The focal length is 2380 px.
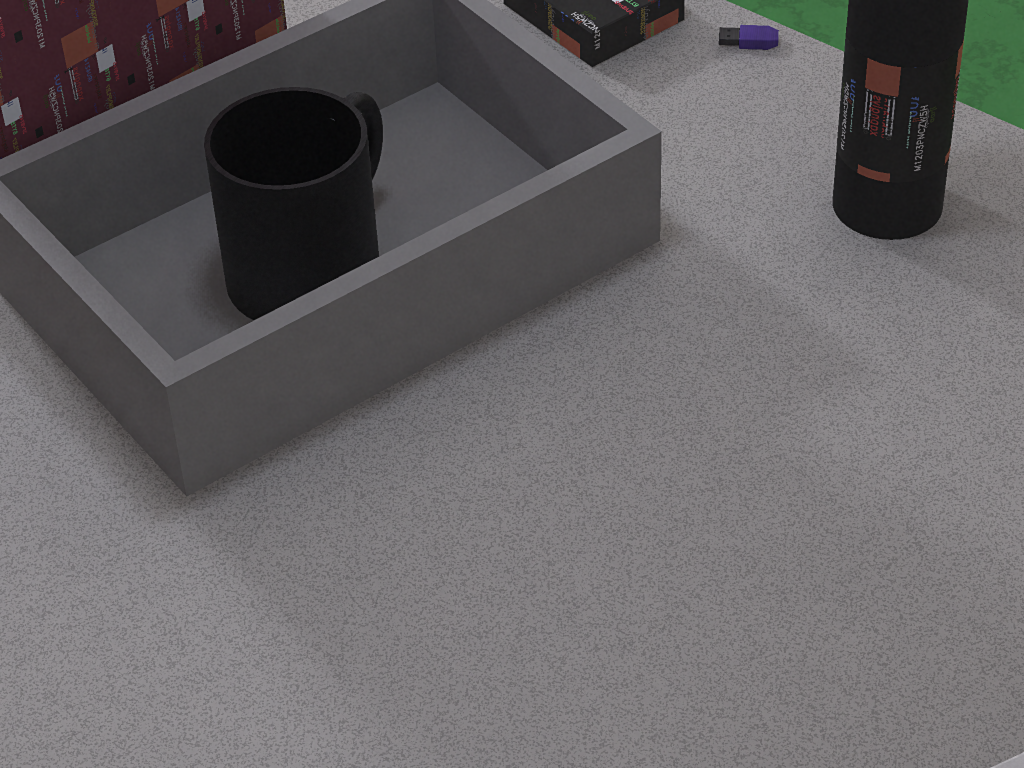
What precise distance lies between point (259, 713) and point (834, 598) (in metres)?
0.27

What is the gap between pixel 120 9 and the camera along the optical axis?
4.109 feet

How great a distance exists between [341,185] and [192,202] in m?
0.16

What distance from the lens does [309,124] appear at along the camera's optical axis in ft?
4.08

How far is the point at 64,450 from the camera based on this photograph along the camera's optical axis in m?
1.19

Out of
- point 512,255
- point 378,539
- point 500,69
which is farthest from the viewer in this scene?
point 500,69

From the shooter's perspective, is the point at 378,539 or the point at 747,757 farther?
the point at 378,539

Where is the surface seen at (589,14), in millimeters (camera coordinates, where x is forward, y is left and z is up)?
(1391, -45, 216)

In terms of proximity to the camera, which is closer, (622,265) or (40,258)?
(40,258)

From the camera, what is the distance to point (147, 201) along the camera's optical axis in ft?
4.25

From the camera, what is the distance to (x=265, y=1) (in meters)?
1.33

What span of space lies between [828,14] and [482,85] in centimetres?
131.7

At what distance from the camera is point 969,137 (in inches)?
52.70

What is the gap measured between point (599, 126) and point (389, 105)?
16.6 cm

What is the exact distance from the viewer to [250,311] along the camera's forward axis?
124.2 centimetres

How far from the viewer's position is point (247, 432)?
1162 millimetres

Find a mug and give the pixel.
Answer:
(300, 219)

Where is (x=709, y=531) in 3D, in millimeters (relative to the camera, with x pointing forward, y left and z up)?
(1133, -94, -70)
